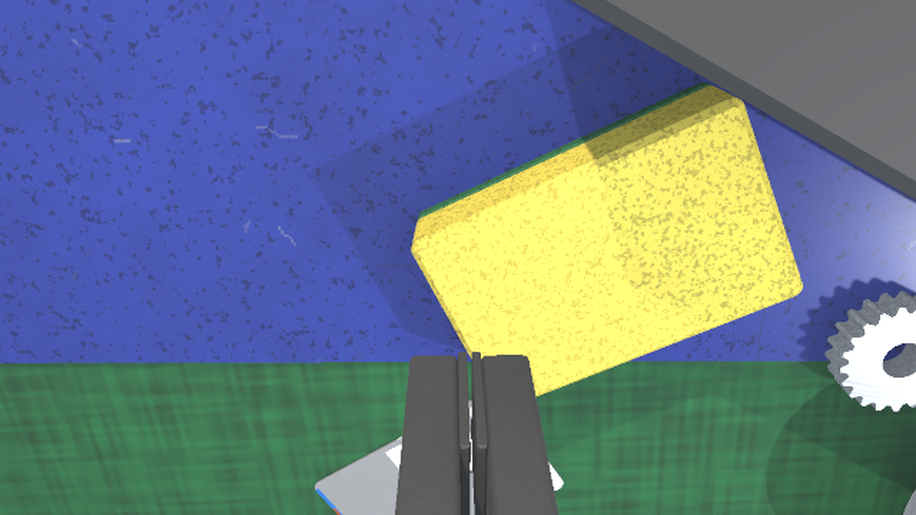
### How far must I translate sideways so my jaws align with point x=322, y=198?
Left: 4.4 centimeters.

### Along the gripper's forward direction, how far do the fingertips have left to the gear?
Approx. 10.5 centimeters.

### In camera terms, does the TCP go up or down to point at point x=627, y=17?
Up.

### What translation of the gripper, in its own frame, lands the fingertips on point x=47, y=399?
Left: 15.6 centimeters, then down: 9.3 centimeters, then forward: 12.7 centimeters.

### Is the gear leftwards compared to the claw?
No.

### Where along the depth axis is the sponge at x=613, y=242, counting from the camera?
Approx. 19.4 centimeters.

